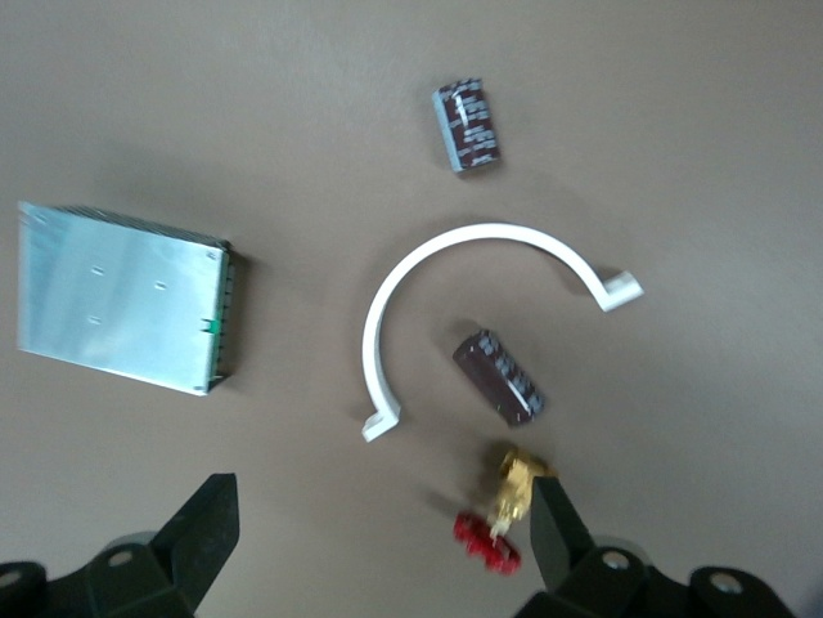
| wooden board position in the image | no wooden board in view |
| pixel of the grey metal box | <122, 296> |
